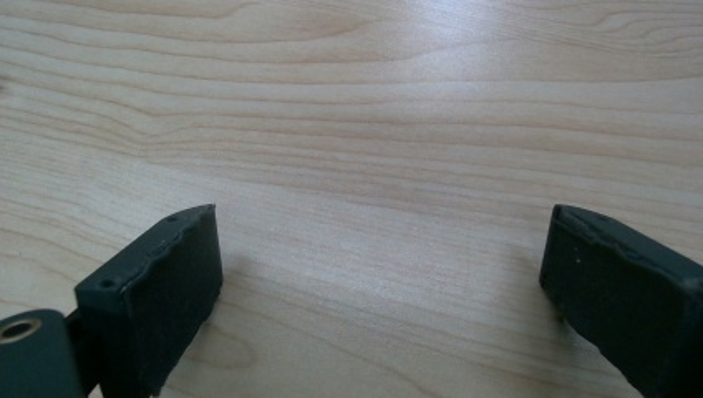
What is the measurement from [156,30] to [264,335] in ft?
0.427

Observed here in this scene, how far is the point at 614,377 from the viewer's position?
0.087 meters

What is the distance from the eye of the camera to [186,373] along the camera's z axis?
87 mm

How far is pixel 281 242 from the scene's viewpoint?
10.3 cm

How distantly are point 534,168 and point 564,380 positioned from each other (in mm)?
62

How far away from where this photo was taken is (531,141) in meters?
0.121

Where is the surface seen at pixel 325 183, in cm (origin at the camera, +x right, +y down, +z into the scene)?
(-0.7, -0.5, 11.3)

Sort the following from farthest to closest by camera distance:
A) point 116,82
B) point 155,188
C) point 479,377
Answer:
point 116,82 > point 155,188 > point 479,377

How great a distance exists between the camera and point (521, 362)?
0.291 feet

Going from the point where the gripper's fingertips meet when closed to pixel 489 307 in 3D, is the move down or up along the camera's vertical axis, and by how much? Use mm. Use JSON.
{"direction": "down", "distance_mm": 20}

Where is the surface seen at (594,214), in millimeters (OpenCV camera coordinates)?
(54, 3, 78)

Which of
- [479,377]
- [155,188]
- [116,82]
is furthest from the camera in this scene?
[116,82]

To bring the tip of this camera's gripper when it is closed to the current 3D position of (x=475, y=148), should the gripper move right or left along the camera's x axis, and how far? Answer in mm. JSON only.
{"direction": "right", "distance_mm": 32}

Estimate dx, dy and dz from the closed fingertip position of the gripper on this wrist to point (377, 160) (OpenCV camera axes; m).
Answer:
(0.000, -0.021, 0.004)

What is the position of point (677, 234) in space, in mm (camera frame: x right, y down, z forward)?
(97, 10, 105)

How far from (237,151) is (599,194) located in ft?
0.379

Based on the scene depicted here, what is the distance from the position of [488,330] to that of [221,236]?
0.255 feet

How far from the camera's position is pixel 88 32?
145 mm

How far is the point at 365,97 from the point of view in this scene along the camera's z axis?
129 mm

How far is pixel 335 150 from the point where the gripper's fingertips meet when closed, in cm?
2.9

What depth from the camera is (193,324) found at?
2.97 inches

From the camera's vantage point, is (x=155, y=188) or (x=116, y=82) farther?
(x=116, y=82)

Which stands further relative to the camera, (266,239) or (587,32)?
(587,32)

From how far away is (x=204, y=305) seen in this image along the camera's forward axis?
81 mm

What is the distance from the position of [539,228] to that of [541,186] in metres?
0.015

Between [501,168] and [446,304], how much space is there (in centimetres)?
4.9

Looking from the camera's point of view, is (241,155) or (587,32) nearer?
(241,155)
